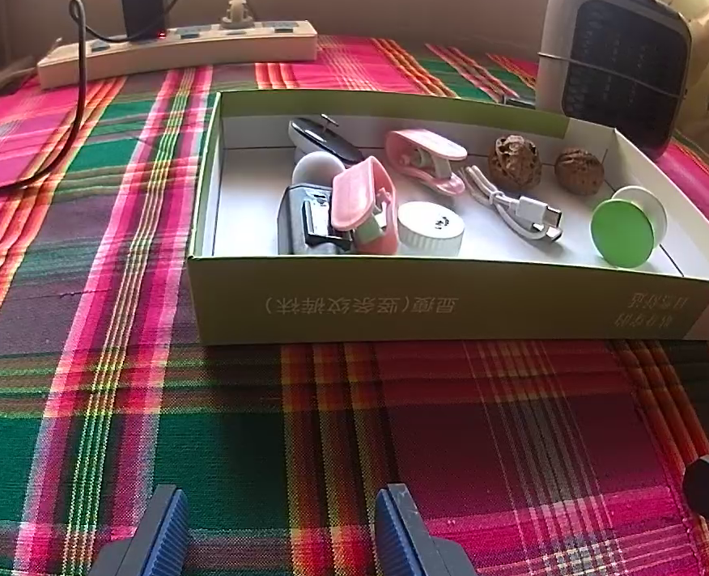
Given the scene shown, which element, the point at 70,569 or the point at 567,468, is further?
the point at 567,468

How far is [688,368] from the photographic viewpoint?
0.176 meters

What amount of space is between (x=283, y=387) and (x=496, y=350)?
74 mm

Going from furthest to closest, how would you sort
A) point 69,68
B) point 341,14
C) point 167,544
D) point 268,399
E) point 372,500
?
point 341,14 > point 69,68 > point 268,399 > point 372,500 > point 167,544

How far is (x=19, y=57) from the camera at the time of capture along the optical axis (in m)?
0.483

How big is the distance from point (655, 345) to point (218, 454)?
0.577 feet

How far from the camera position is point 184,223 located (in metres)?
0.205

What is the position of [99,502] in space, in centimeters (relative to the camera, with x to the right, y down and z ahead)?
(-6.6, 5.5, 10.9)

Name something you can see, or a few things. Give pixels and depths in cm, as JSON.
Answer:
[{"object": "pink clip", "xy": [366, 205], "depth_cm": 16.5}, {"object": "power strip", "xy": [184, 49], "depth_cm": 38.0}, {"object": "white round cap", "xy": [430, 227], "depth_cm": 18.1}]

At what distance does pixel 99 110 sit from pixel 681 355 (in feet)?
1.237

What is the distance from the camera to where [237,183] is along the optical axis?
0.743 feet

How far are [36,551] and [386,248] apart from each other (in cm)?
14.2

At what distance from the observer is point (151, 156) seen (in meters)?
0.250

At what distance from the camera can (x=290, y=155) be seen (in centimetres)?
25.3

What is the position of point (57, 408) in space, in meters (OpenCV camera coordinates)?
(-0.090, 0.034, 0.129)

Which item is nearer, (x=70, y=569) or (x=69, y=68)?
(x=70, y=569)

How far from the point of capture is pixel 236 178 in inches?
9.06

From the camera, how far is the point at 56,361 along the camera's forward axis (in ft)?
0.466
